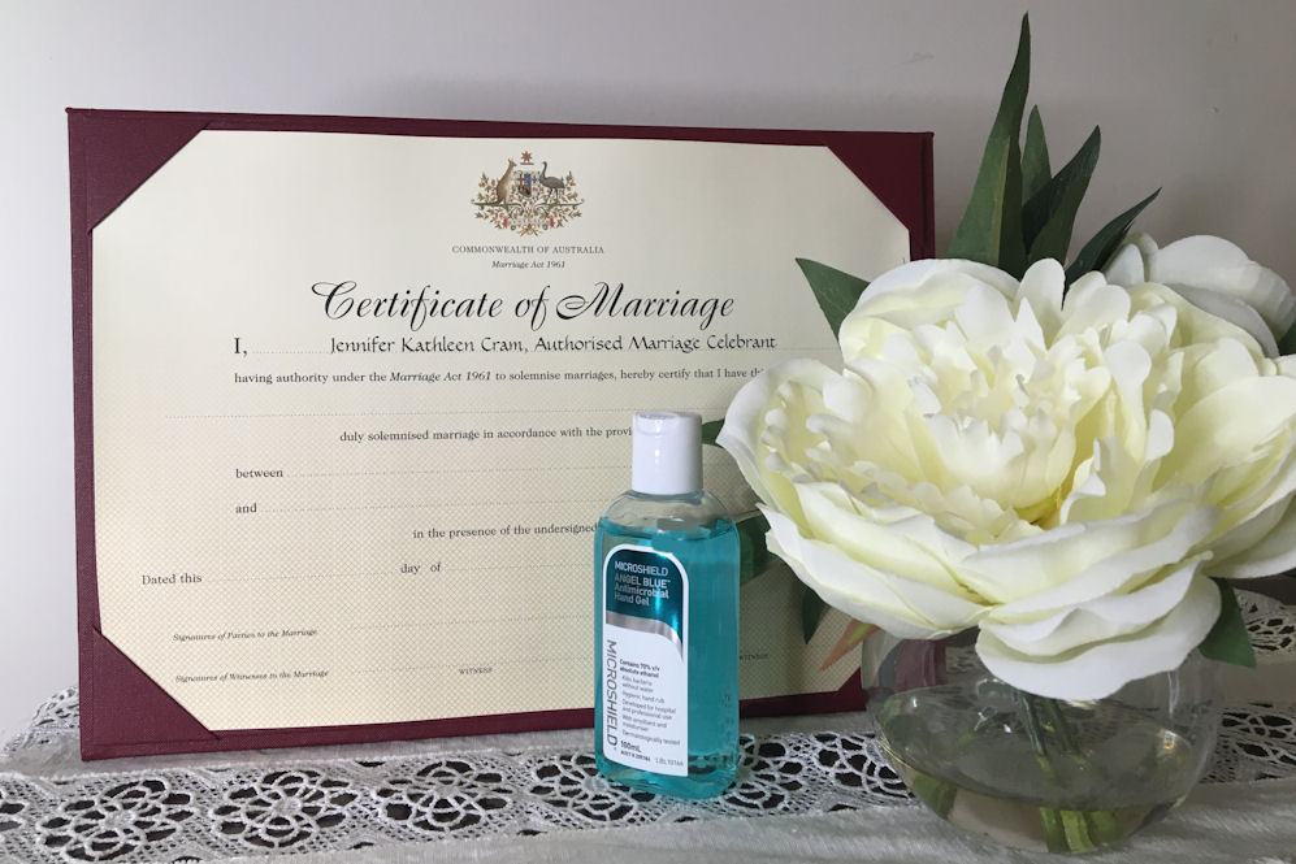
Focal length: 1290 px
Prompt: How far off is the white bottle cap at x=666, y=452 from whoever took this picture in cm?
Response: 43.9 centimetres.

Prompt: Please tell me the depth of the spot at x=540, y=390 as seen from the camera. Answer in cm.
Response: 49.1 centimetres.

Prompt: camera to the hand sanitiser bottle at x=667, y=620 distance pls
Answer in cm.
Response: 43.7 centimetres.

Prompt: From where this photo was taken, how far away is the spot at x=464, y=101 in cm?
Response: 55.3 centimetres.

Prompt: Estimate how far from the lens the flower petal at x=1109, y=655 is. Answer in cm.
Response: 34.9 centimetres.

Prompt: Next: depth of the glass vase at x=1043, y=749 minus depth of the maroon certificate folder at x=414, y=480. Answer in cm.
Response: -7.2 centimetres.

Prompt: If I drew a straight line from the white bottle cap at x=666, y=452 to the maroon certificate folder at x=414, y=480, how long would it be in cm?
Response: 10.4 centimetres.

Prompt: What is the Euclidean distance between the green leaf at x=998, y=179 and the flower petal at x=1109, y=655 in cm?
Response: 17.2 centimetres.

